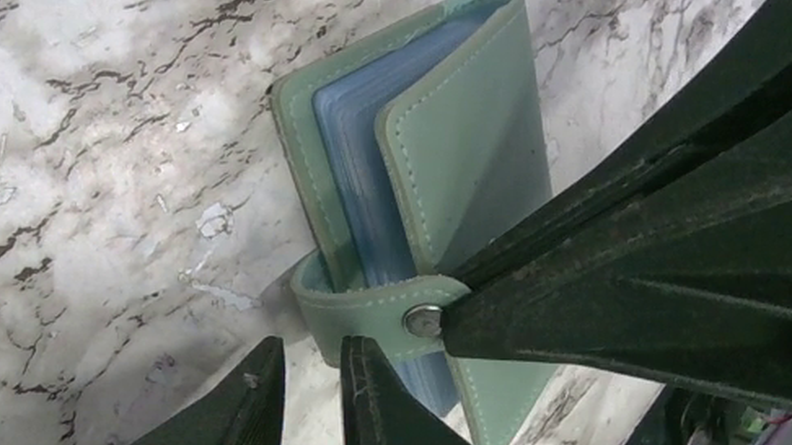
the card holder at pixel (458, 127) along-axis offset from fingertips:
4.2 centimetres
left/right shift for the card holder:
right by 3.2 centimetres
